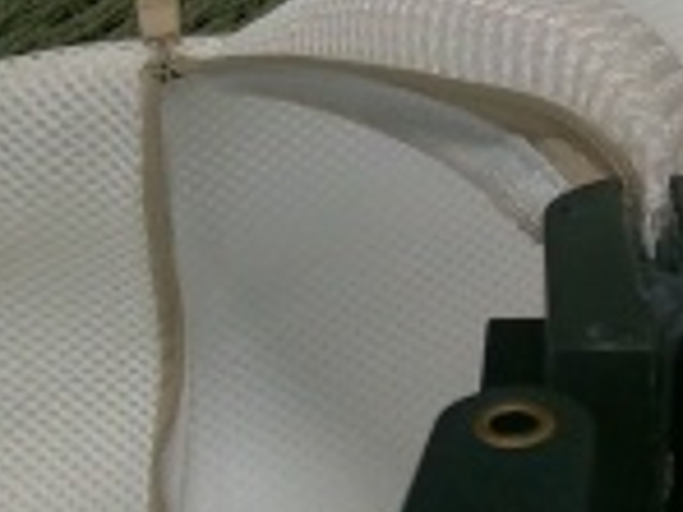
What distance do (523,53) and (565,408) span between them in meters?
0.090

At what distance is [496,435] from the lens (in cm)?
7.1

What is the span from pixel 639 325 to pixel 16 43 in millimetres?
303

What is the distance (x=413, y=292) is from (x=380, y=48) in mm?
58

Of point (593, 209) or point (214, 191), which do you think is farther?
point (214, 191)

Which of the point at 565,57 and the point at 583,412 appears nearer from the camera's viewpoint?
the point at 583,412

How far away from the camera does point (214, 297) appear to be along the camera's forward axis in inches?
9.00

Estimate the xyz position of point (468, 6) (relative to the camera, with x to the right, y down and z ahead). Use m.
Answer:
(0.020, -0.040, 0.158)

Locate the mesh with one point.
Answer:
[662, 209]

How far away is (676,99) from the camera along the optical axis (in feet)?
0.458

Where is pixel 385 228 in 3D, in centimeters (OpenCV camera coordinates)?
(0.9, -0.6, 20.3)

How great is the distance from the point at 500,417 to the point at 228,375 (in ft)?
0.551

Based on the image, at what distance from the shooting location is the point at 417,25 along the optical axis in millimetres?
164

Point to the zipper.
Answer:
(159, 256)

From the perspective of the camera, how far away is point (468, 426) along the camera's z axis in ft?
0.236

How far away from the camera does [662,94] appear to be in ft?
0.454

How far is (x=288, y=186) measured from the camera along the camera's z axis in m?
0.209

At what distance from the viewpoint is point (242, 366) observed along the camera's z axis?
234 mm
